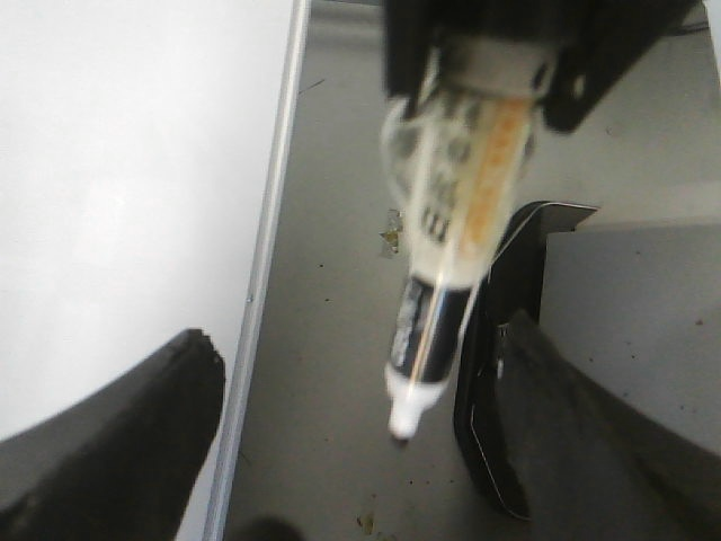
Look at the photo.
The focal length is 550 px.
> I'm trying to figure out if point (30, 256) or point (559, 343) is closer to the camera. Which?
point (30, 256)
> What's the z-distance of point (189, 38) from the camera?
approximately 354 millimetres
> Would you say point (101, 139) sits under 140 millimetres away from the camera? (yes/no)
no
> What's the 3D distance point (391, 139) to point (101, 139)?
approximately 249 millimetres
